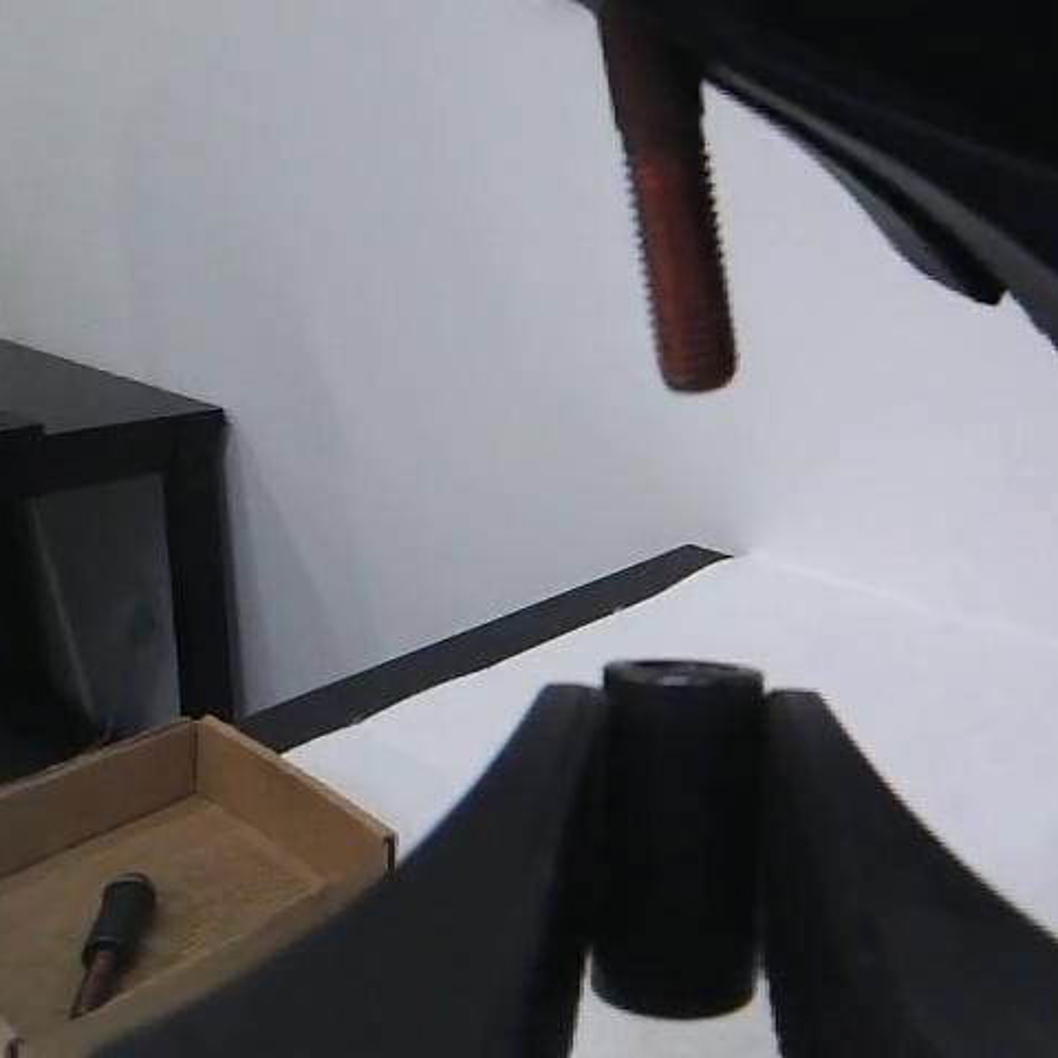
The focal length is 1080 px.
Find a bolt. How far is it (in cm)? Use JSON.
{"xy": [668, 221], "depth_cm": 12.3}
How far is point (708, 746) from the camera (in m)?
0.11
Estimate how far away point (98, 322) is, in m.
1.56
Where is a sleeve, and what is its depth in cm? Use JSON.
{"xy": [679, 838], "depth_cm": 10.6}
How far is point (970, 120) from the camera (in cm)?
10.8
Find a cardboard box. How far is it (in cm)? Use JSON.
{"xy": [292, 805], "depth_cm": 50.1}
